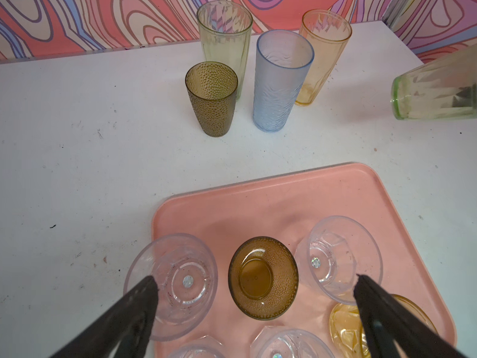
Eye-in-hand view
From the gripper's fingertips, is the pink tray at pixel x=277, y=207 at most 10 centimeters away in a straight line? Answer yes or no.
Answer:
no
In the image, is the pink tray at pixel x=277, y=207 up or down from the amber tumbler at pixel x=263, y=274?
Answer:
up
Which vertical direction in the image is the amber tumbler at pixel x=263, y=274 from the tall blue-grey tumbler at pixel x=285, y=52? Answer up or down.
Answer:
down
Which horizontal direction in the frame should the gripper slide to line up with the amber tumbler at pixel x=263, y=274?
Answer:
right
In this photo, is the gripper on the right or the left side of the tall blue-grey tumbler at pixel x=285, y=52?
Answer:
left
